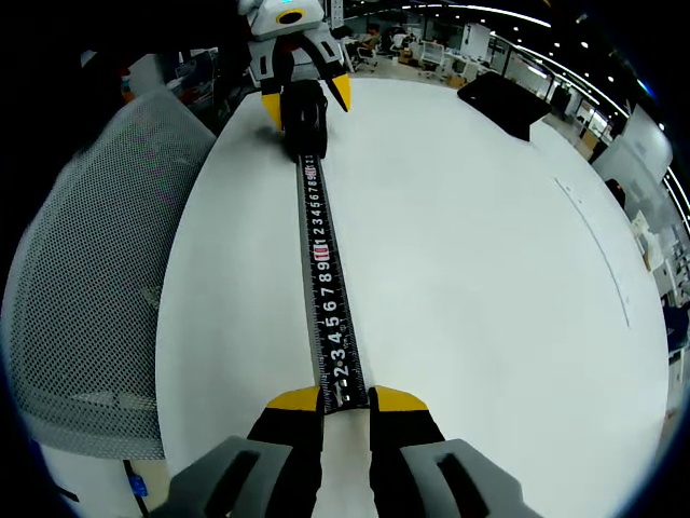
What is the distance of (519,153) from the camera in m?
0.284

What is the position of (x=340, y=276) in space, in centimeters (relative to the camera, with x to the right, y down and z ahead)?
(-0.5, 0.2, 15.8)

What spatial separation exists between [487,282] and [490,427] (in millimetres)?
114

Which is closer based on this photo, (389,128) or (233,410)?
(233,410)

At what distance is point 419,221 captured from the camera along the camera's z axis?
0.188 meters

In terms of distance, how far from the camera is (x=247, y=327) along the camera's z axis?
0.144 meters

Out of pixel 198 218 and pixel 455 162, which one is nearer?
pixel 198 218

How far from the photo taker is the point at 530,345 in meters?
0.135

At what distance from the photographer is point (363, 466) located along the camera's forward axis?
101mm

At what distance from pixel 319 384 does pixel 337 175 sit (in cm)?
19.0

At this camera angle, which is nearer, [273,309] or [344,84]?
[273,309]

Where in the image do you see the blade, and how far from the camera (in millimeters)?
(325, 292), 151 millimeters

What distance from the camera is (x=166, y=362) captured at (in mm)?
126

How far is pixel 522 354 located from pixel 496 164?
26.2 cm

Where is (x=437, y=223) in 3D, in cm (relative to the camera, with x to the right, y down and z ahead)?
(8.0, -4.4, 18.8)

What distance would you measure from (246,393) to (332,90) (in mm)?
309

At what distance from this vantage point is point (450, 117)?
1.054ft

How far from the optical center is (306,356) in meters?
0.136
